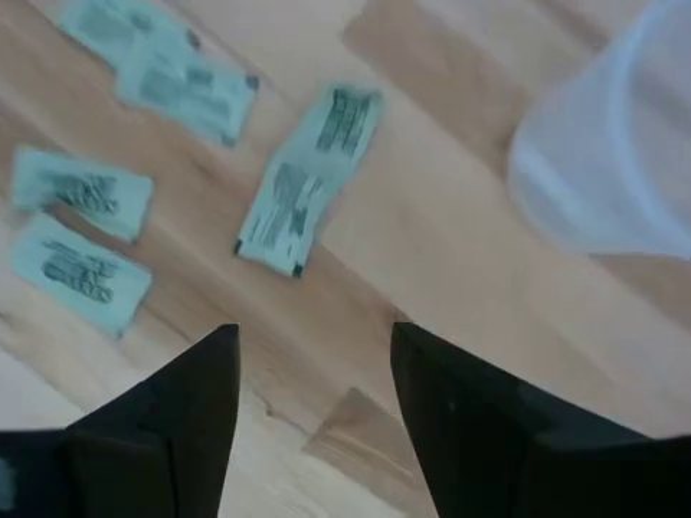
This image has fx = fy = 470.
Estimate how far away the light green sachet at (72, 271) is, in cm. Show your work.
Physical span: about 6.3 cm
Endpoints: (16, 240), (137, 307)
Span in pixels = sqrt((137 - 16)^2 + (307 - 240)^2) = 138 px
Distance = focal length * physical span / span in pixels = 470 * 6.3 / 138 = 21.5 cm
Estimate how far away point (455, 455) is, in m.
0.077
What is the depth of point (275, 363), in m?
0.224
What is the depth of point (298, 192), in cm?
22.4
